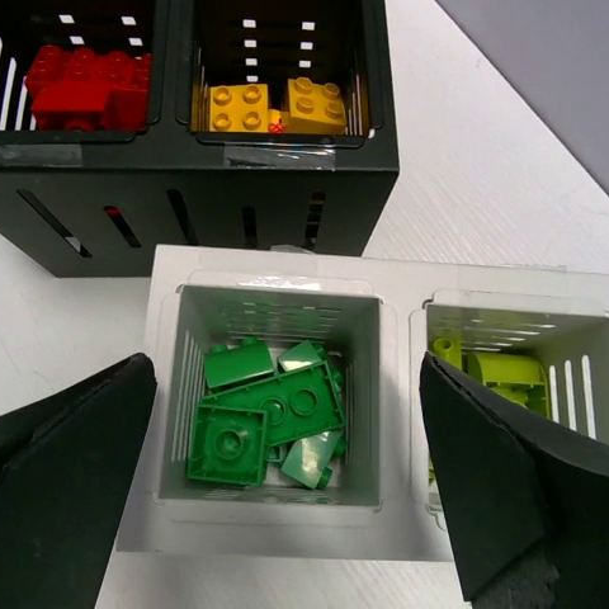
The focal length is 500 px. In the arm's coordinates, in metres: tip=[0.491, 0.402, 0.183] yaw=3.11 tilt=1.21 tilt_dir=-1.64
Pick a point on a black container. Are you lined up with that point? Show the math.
Black container: at (156, 204)
Going straight down, the gripper lands at: (277, 408)
Gap right in the picture ≈ -0.058 m
Gap up in the picture ≈ 0.083 m
Picture right, in the arm's axes = (cos(yaw), sin(yaw)) = (cos(3.11), sin(3.11)) = (-1.000, 0.032)
Picture up, in the arm's axes = (-sin(yaw), cos(yaw)) = (-0.032, -1.000)
Move = gap right · picture right + gap up · picture up = -0.058 · (-1.000, 0.032) + 0.083 · (-0.032, -1.000) = (0.055, -0.085) m
Goal = tip + move = (0.491, 0.402) + (0.055, -0.085) = (0.546, 0.317) m
Length of the move = √(0.055² + (-0.085)²) = 0.101 m
Lined up (within 0.02 m)? 0.101 ≥ 0.02, so no
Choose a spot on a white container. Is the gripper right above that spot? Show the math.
White container: at (396, 289)
Going straight down, the gripper lands at: (277, 408)
Gap right in the picture ≈ 0.042 m
Gap up in the picture ≈ 0.036 m
Picture right, in the arm's axes = (cos(yaw), sin(yaw)) = (cos(3.11), sin(3.11)) = (-1.000, 0.032)
Picture up, in the arm's axes = (-sin(yaw), cos(yaw)) = (-0.032, -1.000)
Move = gap right · picture right + gap up · picture up = 0.042 · (-1.000, 0.032) + 0.036 · (-0.032, -1.000) = (-0.043, -0.035) m
Goal = tip + move = (0.491, 0.402) + (-0.043, -0.035) = (0.448, 0.367) m
Length of the move = √((-0.043)² + (-0.035)²) = 0.055 m
Lined up (within 0.02 m)? 0.055 ≥ 0.02, so no
